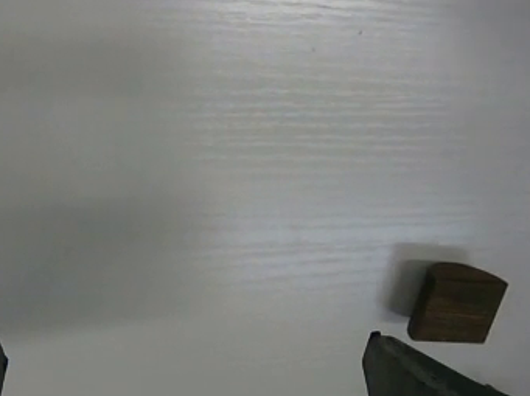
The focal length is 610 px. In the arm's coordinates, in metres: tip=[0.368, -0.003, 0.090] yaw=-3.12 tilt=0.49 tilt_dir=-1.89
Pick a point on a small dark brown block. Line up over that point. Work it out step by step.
Small dark brown block: at (459, 300)
Going straight down, the gripper lands at: (149, 232)
Offset right in the image ≈ 0.122 m
Offset up in the image ≈ -0.034 m
Image right, in the arm's axes = (cos(yaw), sin(yaw)) = (cos(-3.12), sin(-3.12)) = (-1.000, -0.022)
Image up, in the arm's axes = (-sin(yaw), cos(yaw)) = (0.022, -1.000)
Move = offset right × image right + offset up × image up = 0.122 × (-1.000, -0.022) + (-0.034) × (0.022, -1.000) = (-0.123, 0.031) m
Target = tip + move = (0.368, -0.003) + (-0.123, 0.031) = (0.245, 0.028) m
Length of the move = √((-0.123)² + 0.031²) = 0.127 m
Lined up before the move (within 0.02 m)? 0.127 ≥ 0.02, so no
